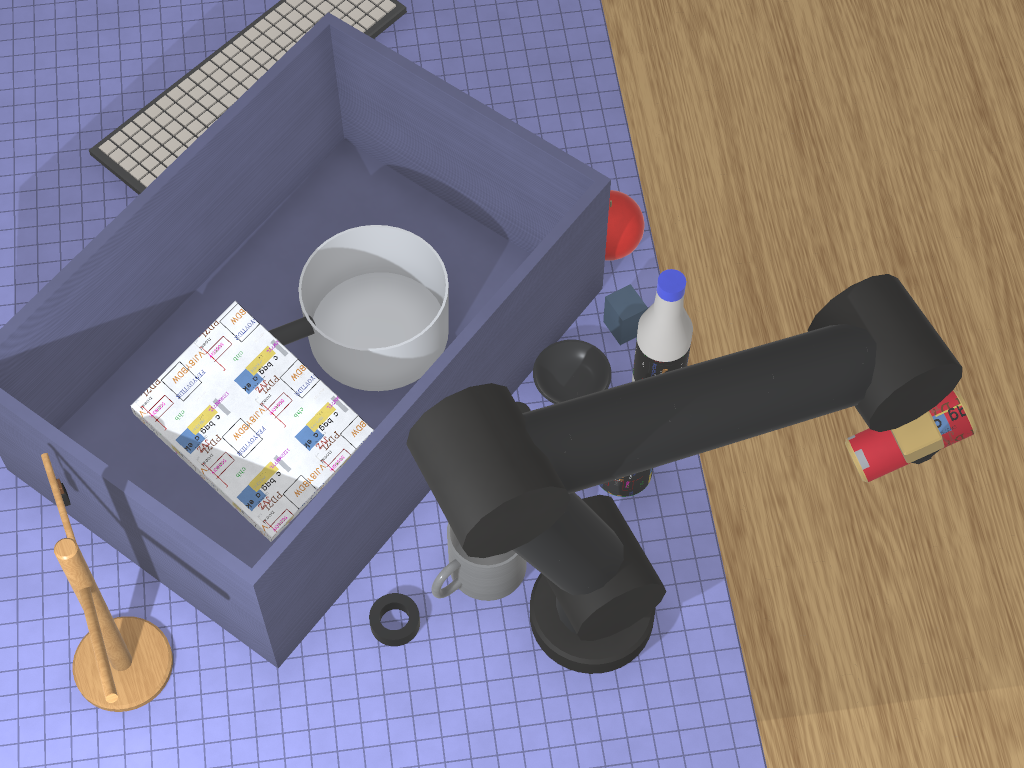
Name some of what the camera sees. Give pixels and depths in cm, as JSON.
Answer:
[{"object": "block", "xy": [623, 313], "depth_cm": 212.2}, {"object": "pot", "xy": [373, 307], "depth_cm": 218.3}]

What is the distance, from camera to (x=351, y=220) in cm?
225.0

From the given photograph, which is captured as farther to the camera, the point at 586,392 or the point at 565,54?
the point at 565,54

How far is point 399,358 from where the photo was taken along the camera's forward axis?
207.4 centimetres

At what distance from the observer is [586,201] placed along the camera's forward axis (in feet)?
6.559

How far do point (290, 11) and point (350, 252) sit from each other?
421mm

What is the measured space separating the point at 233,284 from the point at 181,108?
0.879 ft

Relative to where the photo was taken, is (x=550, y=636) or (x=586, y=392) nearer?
(x=550, y=636)

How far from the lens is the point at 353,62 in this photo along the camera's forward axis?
215.5 centimetres

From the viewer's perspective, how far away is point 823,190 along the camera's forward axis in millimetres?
3260

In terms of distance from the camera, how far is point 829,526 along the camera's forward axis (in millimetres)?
2932

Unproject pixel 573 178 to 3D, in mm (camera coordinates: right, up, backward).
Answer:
(68, 227, -2037)

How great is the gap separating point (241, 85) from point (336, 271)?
1.063ft

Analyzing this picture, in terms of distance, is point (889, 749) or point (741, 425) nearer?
point (741, 425)

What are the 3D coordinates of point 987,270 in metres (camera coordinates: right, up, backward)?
(0.819, 0.196, -3.176)

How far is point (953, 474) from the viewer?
2979 mm

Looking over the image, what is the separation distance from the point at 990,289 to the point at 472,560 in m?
1.468

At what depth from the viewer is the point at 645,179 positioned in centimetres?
327.1
